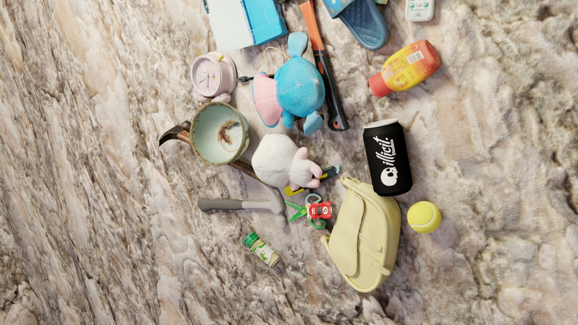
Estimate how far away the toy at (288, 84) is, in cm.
89.5
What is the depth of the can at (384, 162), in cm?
84.1
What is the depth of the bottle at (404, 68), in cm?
79.5
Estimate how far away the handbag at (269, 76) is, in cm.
95.6
